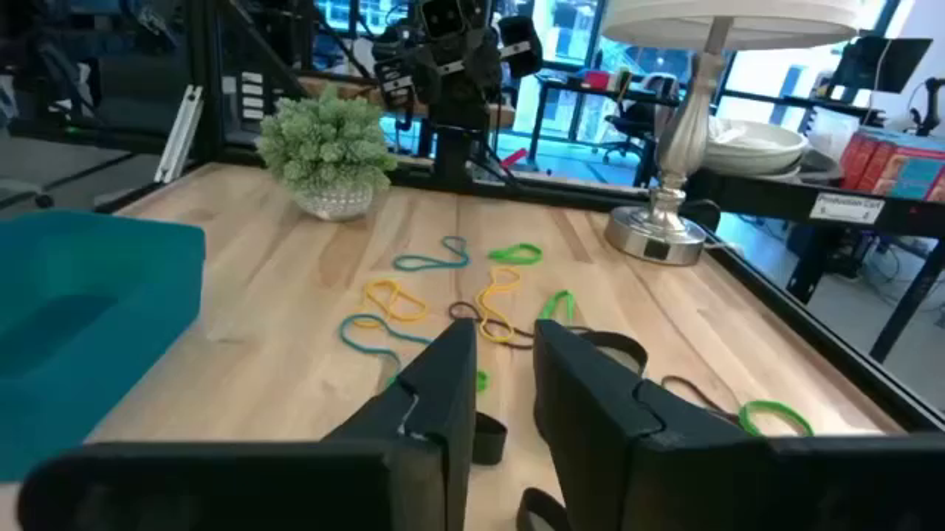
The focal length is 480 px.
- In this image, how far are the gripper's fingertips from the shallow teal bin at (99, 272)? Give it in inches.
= 15.7
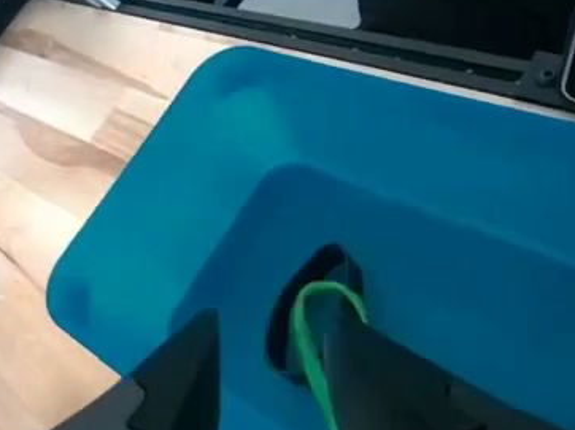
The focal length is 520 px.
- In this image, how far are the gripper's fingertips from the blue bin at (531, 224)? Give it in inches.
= 5.0
